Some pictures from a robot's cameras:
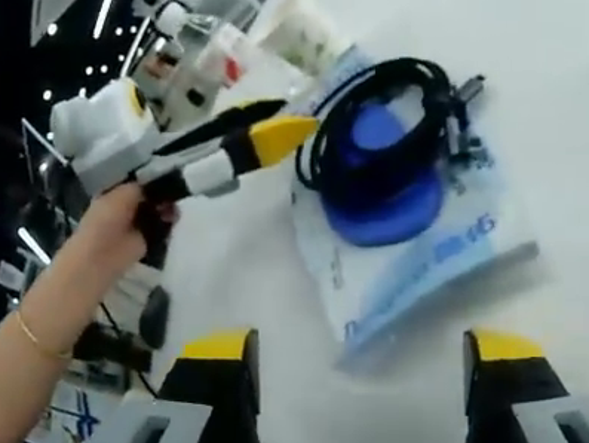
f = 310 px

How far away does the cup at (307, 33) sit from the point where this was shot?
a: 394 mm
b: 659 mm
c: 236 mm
c
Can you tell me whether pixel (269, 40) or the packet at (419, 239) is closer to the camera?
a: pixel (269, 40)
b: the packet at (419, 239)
b
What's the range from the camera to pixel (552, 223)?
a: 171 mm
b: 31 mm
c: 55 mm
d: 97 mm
d
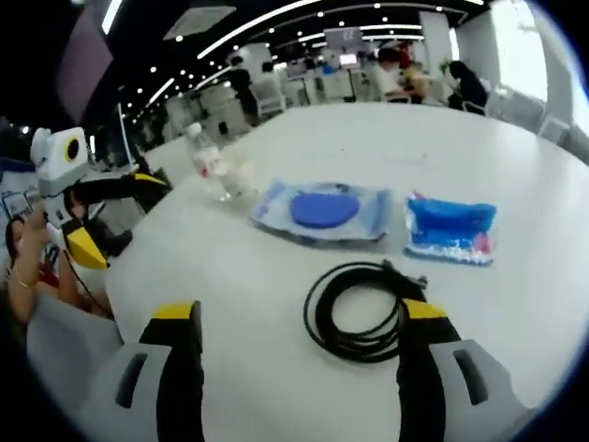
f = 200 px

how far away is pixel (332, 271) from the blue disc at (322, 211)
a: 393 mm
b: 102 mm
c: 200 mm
b
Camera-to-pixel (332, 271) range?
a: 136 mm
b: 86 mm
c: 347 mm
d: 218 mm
d
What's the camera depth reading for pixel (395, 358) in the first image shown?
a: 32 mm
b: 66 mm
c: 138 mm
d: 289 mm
c
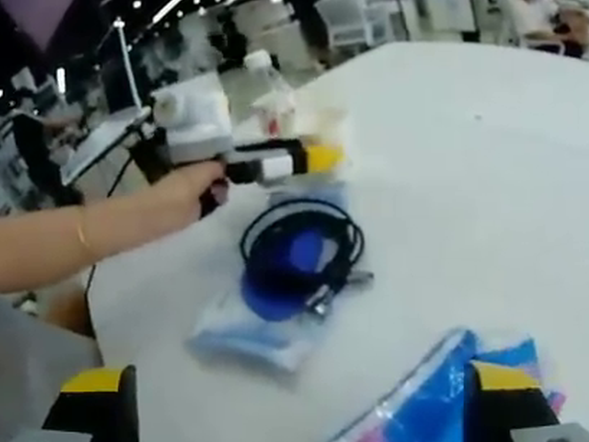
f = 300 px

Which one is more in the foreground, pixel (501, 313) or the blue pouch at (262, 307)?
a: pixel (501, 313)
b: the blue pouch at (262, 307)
a
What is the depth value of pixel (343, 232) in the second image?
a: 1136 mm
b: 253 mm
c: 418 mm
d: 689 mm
b
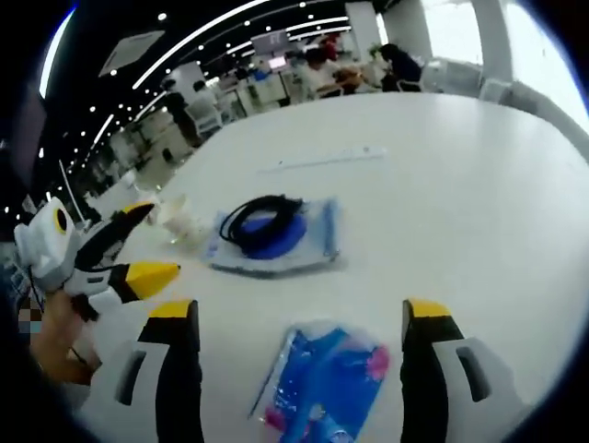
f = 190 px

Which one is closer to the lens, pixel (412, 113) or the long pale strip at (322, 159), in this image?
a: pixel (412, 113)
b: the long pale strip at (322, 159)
b
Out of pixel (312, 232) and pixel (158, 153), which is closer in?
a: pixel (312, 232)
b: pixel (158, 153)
a
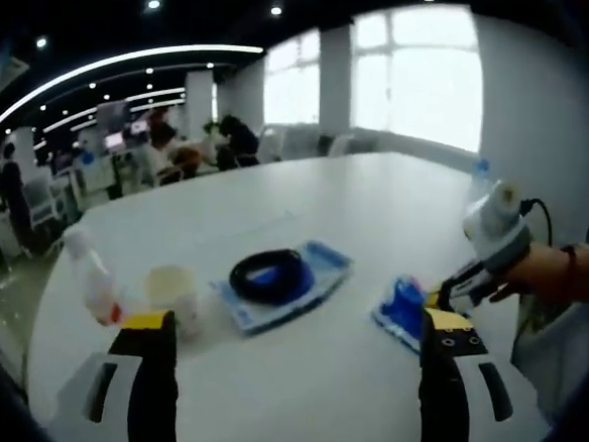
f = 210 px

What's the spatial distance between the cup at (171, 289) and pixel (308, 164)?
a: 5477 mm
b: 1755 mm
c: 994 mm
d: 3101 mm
c
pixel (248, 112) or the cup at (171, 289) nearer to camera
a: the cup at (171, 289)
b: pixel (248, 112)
a
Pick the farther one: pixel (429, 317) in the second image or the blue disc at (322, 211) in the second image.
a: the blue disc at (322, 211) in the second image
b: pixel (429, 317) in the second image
a
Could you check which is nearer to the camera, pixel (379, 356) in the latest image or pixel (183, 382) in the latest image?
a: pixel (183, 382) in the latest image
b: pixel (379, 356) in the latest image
a
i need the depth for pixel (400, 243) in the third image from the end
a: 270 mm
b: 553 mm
a
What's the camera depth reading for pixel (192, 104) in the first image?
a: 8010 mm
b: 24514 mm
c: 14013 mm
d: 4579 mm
d
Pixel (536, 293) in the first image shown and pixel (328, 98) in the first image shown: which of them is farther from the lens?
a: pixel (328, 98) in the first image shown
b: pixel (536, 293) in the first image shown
a
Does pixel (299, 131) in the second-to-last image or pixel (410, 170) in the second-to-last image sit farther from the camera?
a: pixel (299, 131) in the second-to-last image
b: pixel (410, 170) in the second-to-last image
a
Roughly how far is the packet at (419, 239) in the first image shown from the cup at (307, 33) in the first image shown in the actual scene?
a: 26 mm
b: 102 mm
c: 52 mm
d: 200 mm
d
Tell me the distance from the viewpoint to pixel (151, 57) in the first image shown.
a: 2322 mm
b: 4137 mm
b
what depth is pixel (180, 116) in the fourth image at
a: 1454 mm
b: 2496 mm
b
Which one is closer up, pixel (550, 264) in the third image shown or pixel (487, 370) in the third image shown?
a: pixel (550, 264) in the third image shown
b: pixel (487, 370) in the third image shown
b
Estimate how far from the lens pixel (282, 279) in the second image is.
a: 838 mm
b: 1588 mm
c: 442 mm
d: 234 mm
d
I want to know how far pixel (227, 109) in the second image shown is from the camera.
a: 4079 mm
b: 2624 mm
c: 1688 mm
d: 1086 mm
a
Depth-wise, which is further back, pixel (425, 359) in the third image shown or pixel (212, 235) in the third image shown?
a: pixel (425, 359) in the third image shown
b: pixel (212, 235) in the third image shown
b
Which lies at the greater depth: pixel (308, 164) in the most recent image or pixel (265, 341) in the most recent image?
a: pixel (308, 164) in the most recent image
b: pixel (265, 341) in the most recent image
a
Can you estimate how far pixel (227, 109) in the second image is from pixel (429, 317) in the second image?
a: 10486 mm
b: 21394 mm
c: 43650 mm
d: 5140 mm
d
